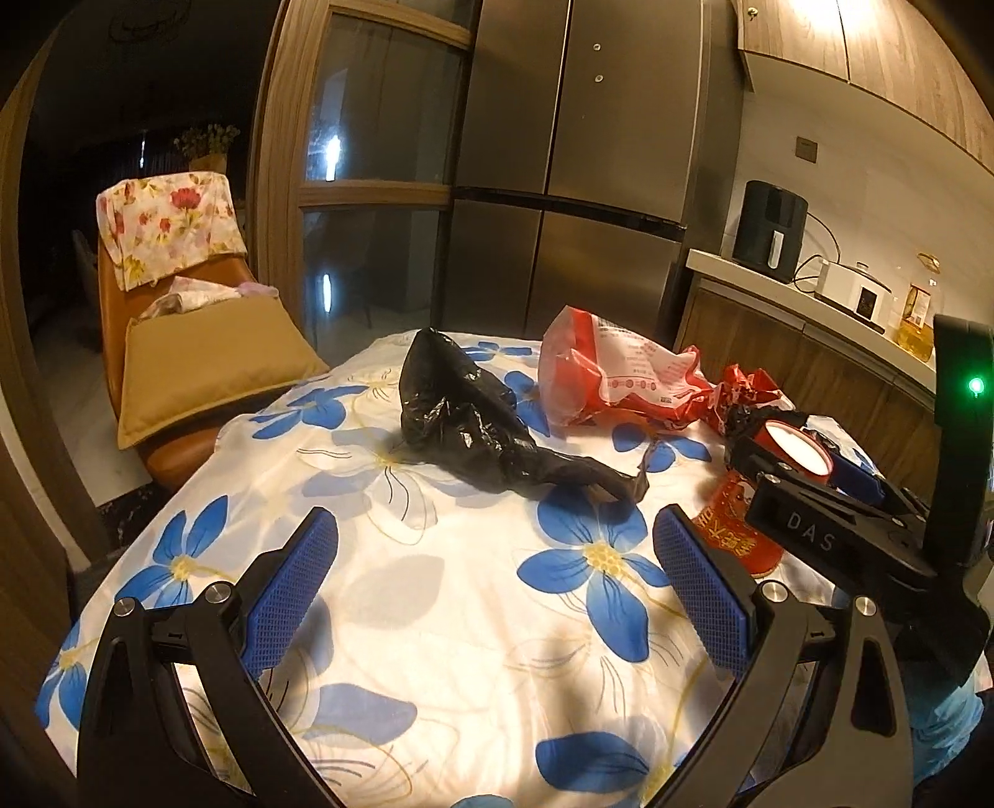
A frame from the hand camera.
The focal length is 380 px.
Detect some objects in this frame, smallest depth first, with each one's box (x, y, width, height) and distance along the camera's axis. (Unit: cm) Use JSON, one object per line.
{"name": "floral cloth", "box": [36, 333, 696, 475], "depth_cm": 13.7}
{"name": "black plastic bag", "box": [399, 329, 249, 173], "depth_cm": 22.7}
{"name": "red plastic bag", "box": [539, 306, 174, 123], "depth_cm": 28.6}
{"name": "brown cushion", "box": [118, 296, 210, 153], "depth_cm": 49.5}
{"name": "gray refrigerator", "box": [440, 0, 302, 342], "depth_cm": 74.7}
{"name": "black air fryer", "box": [732, 180, 76, 103], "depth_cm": 86.1}

